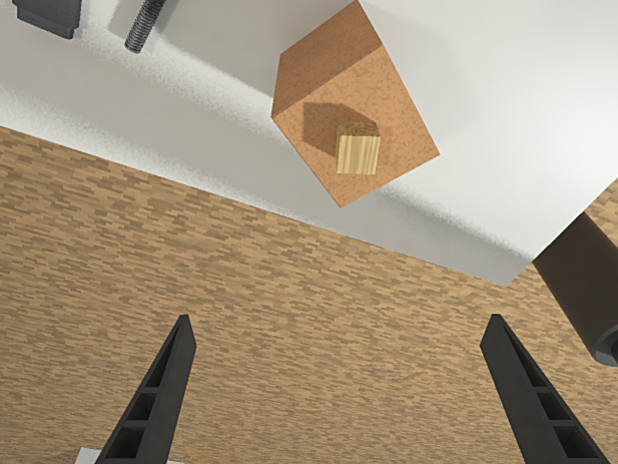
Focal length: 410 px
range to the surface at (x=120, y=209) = 52 in
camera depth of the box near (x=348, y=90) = 7 in
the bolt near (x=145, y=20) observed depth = 9 in
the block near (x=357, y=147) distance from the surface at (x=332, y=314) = 61 in
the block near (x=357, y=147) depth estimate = 7 in
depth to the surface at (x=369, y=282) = 61 in
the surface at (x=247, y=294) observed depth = 62 in
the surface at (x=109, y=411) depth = 84 in
